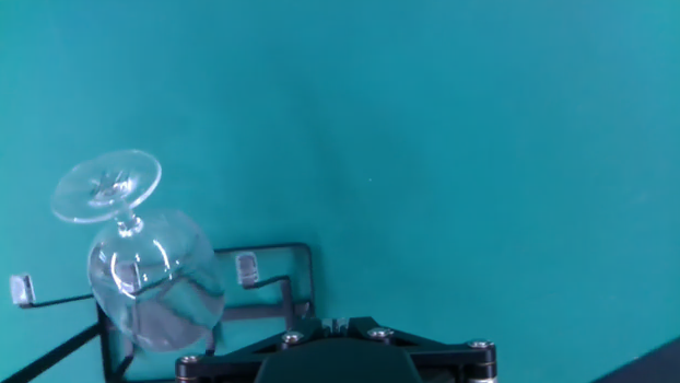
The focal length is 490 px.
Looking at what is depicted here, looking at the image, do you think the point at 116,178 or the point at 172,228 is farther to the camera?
the point at 172,228

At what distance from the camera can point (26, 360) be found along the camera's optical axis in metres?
0.48

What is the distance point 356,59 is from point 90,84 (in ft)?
0.81

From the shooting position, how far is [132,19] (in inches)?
17.84

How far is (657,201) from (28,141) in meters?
0.58

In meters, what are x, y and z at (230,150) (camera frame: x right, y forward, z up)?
(-0.101, 0.455, 0.038)

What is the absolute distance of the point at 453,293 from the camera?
0.45m

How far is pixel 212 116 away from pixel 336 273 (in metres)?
0.18

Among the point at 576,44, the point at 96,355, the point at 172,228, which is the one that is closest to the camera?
the point at 172,228

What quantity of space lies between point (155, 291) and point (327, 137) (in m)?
0.20

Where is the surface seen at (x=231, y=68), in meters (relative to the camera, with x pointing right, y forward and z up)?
(-0.099, 0.451, 0.112)

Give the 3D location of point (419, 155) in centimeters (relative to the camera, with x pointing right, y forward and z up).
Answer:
(7.2, 44.7, 3.2)

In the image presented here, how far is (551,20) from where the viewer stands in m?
0.43

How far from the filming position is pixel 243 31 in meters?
0.45

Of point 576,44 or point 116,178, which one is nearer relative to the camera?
point 116,178

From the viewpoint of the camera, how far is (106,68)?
45.7 cm

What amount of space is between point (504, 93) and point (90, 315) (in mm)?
435

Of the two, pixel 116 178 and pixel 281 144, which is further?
pixel 281 144

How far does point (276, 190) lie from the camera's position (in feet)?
1.49

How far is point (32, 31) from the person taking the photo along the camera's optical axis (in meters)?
0.46

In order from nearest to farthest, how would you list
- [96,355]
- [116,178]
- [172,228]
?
[116,178]
[172,228]
[96,355]

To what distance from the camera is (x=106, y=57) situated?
1.497ft

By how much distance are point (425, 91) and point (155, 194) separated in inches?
10.45
